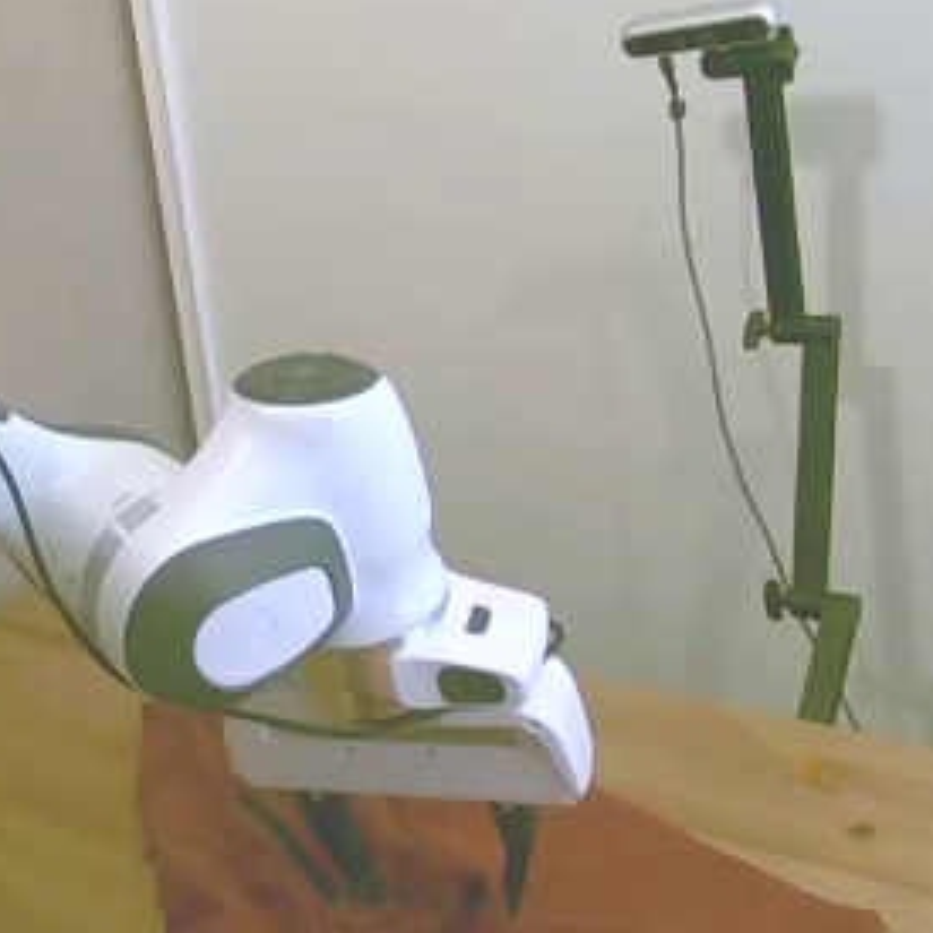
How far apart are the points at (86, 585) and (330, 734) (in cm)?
18.3
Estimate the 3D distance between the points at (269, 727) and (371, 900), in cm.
13.7
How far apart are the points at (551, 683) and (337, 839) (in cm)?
18.0
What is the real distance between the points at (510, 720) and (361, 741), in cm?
8.6
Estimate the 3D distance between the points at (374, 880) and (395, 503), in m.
0.281
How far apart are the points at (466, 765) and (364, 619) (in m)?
0.116
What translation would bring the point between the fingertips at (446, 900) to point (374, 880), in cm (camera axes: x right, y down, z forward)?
-4.1, -1.0, 0.5
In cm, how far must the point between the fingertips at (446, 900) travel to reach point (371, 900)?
4.4
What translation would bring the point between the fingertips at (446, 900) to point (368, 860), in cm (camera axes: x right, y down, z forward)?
-4.6, -2.5, -0.3
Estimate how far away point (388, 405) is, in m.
0.620
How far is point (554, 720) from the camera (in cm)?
65.5
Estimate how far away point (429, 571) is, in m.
0.655
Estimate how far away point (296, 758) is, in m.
0.735
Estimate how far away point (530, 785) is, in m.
0.688
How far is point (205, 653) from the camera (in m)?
0.580
